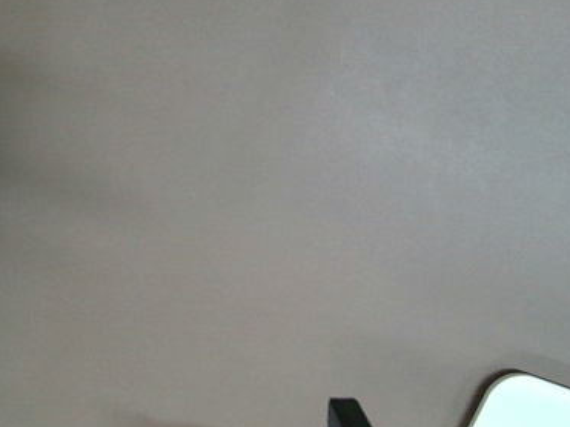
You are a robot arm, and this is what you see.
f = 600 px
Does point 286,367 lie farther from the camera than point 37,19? yes
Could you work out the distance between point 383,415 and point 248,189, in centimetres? I get 24.6 centimetres.
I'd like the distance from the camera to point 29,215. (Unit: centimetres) About 51.1 centimetres.
